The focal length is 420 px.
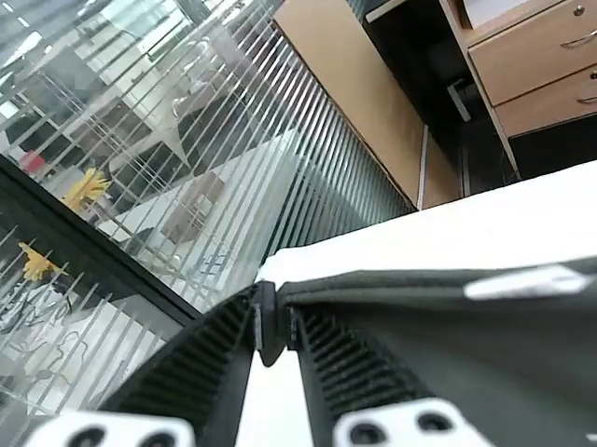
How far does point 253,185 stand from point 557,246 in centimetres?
75.5

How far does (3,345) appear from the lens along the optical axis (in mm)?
562

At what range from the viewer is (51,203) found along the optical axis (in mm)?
627

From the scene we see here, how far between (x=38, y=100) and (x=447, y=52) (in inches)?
72.50

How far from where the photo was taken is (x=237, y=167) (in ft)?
3.491

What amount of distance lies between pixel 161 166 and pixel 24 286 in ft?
1.172

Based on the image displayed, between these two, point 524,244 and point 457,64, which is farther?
point 457,64

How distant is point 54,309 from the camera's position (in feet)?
2.033

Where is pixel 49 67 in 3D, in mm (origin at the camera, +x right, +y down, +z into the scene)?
(-425, -269, 725)

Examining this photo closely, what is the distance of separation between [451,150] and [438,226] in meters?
1.788

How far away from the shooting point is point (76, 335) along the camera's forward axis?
25.16 inches

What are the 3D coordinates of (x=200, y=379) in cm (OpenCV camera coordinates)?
(-2.1, 3.3, 9.0)

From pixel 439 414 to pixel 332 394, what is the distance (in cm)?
2.1

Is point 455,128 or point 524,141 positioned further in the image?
point 455,128

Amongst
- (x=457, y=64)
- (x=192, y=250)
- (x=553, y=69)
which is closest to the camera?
(x=192, y=250)

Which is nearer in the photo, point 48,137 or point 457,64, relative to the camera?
point 48,137

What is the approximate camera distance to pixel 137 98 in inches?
34.05

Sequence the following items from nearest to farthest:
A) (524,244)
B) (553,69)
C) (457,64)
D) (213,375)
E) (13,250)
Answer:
(213,375) < (524,244) < (13,250) < (553,69) < (457,64)

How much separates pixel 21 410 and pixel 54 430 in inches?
24.73

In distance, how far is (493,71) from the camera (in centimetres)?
144.4

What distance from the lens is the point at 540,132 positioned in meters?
1.534

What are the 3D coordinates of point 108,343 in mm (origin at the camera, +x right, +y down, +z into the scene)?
(-300, 189, 671)

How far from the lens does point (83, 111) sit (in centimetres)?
75.5
